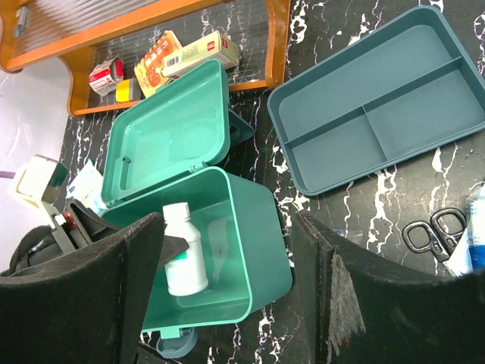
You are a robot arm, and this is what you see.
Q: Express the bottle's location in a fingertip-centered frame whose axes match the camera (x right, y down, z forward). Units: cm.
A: [-5.6, 6.6, 17.1]
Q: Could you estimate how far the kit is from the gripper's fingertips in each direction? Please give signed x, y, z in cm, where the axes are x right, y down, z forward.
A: [2.9, 4.7, 17.7]
